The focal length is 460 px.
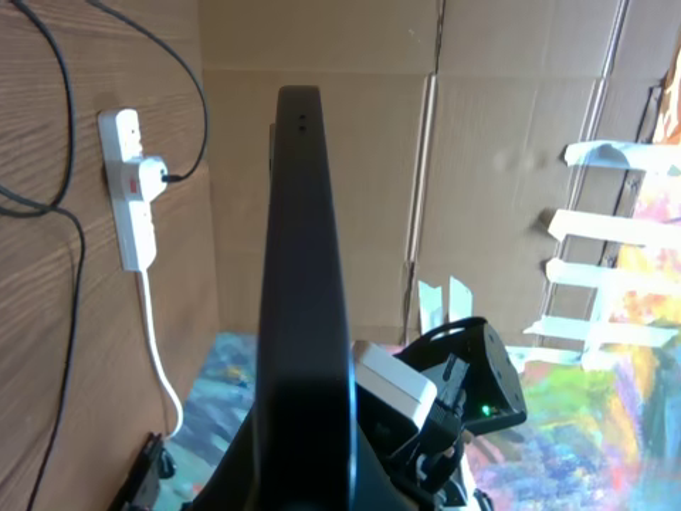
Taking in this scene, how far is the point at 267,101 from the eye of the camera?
900mm

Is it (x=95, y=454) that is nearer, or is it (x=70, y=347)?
(x=70, y=347)

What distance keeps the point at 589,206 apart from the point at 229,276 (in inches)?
30.64

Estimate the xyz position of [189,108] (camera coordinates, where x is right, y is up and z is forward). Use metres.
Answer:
(-0.272, 0.264, 0.812)

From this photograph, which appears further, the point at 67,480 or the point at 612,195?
the point at 612,195

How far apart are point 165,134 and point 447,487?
63.3 centimetres

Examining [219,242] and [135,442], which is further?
[219,242]

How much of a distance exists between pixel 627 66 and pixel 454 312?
577mm

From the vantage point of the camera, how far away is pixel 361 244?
1.010 metres

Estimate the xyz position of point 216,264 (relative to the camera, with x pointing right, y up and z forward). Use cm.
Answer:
(-28.4, -2.1, 103.6)

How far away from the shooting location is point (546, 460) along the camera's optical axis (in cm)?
122.5

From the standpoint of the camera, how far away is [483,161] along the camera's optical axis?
0.932 m

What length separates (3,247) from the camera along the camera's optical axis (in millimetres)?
377

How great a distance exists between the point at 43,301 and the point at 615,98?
97.8cm

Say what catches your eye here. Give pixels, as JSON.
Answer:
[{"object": "phone", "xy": [305, 270]}]

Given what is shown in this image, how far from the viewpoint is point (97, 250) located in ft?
1.734

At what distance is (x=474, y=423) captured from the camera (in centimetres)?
29.1

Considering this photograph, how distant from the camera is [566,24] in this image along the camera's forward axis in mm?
839
